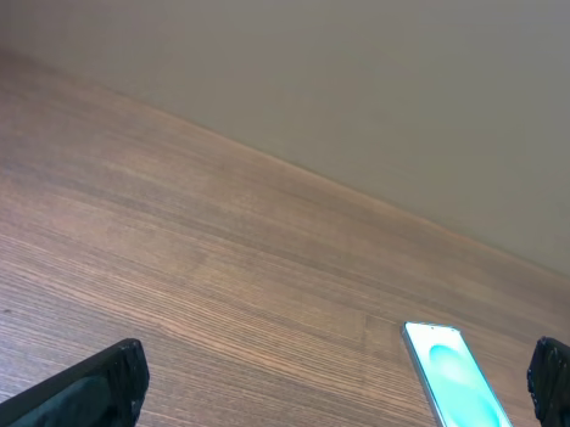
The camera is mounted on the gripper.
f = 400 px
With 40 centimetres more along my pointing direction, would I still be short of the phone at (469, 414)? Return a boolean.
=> False
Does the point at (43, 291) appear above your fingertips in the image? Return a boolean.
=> True.
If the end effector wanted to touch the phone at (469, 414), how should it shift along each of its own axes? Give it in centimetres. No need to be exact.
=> Right: 11 centimetres; down: 22 centimetres; forward: 15 centimetres.
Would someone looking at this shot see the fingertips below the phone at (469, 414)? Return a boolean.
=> False.
